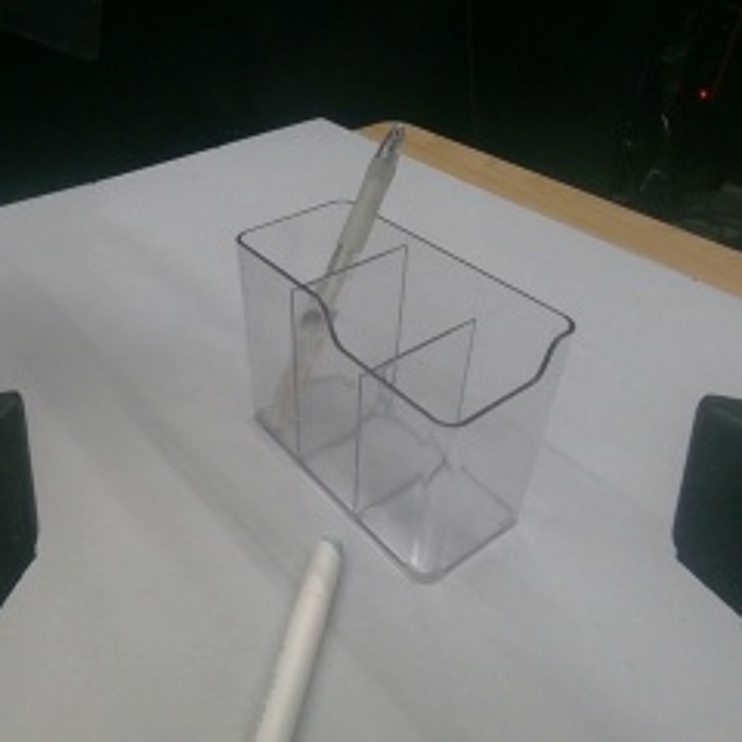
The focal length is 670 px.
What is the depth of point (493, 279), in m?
0.251
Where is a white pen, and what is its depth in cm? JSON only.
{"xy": [304, 638], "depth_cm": 23.7}
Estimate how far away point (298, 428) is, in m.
0.300
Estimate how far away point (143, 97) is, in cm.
97.1
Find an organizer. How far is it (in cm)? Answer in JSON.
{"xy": [381, 440], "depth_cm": 24.3}
